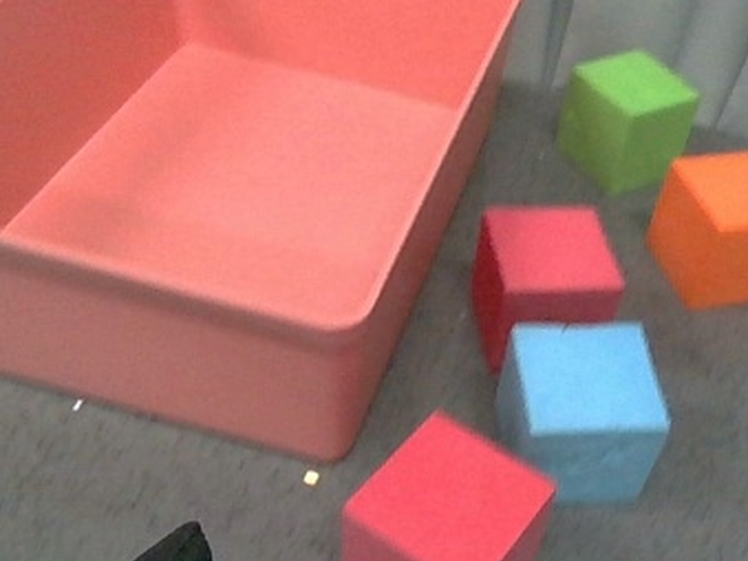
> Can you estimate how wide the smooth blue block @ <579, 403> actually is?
77 millimeters.
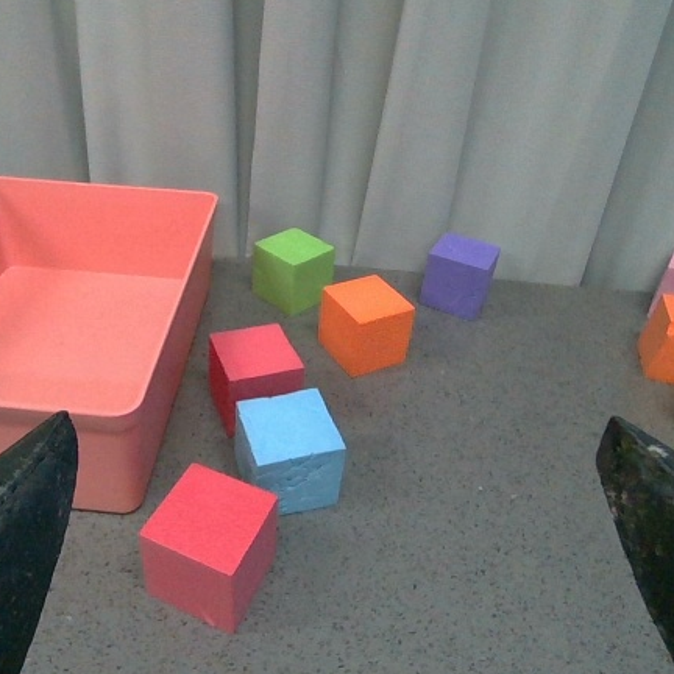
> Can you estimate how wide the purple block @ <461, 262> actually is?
65 millimeters.
